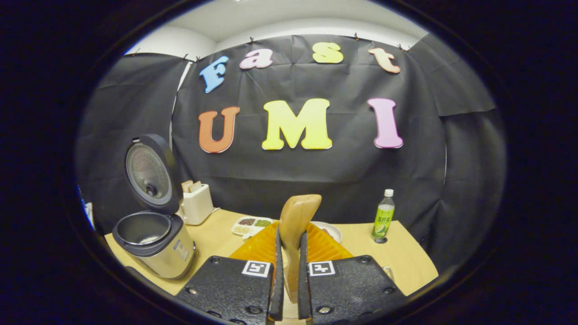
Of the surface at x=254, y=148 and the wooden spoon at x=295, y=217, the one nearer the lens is the wooden spoon at x=295, y=217.
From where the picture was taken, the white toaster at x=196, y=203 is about 52.5 cm away.
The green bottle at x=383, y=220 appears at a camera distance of 39.5 cm.
